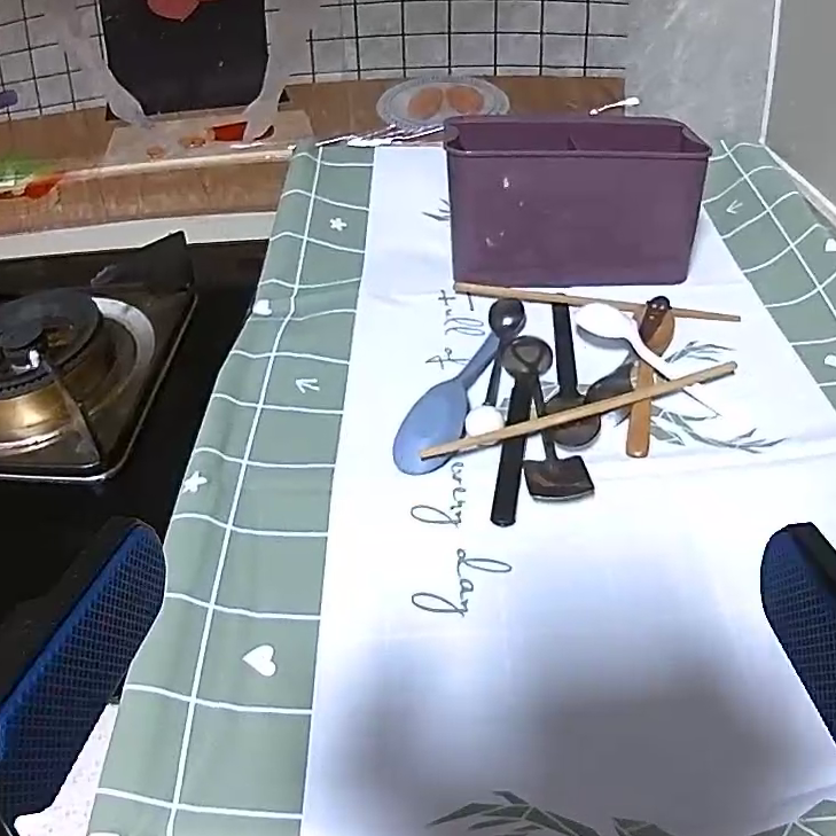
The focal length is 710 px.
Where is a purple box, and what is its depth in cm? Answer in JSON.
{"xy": [556, 198], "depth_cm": 47.4}
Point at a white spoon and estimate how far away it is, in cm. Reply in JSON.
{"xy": [607, 322], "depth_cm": 47.3}
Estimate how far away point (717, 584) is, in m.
0.290
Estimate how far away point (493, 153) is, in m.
0.456
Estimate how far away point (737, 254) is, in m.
0.544
